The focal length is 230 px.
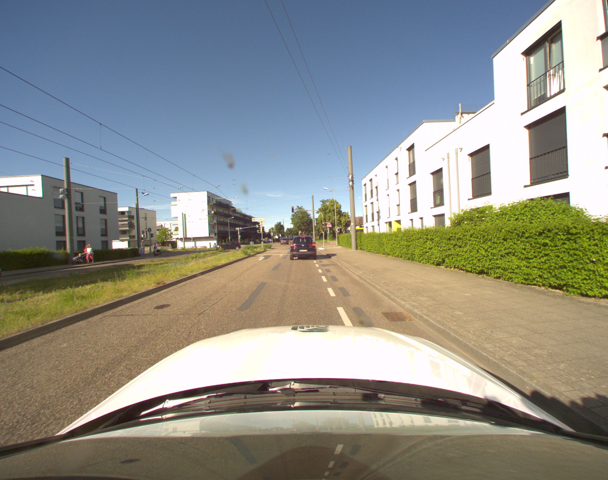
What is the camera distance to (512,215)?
6762mm

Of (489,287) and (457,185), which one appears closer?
(489,287)

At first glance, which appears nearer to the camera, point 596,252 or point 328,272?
point 596,252

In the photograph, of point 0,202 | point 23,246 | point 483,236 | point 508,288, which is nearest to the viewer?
point 508,288

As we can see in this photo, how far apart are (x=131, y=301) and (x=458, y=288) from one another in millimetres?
8094

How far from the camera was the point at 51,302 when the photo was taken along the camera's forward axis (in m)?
5.52

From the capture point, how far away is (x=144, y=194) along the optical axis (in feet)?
107

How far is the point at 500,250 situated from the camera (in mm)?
6112

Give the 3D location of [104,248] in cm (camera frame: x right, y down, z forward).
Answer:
(-2645, 112, 3097)

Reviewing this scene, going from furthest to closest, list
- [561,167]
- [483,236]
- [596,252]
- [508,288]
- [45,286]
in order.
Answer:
[45,286] → [561,167] → [483,236] → [508,288] → [596,252]

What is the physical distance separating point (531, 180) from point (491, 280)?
5836 millimetres

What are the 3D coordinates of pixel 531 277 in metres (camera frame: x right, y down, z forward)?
(5.47, 0.90, 5.45)

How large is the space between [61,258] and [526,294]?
104ft

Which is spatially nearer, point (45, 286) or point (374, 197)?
point (45, 286)

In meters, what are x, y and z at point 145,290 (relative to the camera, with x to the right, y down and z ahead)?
(-4.48, 1.39, 6.57)

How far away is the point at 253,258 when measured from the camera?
17177 mm

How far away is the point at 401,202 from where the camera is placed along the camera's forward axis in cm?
2005

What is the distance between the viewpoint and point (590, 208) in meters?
6.98

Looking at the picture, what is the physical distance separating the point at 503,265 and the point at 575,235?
1820 mm

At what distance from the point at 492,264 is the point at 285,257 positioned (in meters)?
13.1

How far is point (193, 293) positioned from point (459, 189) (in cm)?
1389

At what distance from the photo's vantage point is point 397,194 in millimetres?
20960

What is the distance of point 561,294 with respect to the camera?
459 cm
